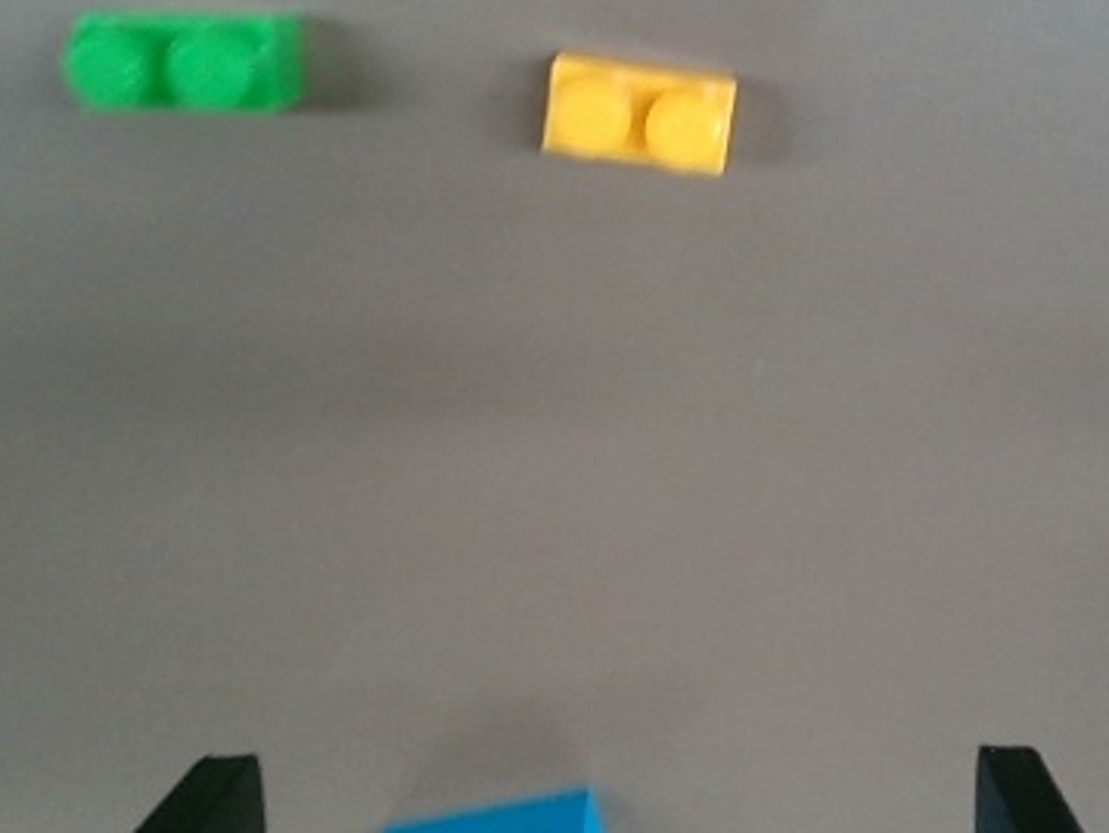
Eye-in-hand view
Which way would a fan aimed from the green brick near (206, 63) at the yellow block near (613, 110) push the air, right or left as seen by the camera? right
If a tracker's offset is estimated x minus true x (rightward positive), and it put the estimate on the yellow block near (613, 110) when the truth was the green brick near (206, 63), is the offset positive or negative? positive
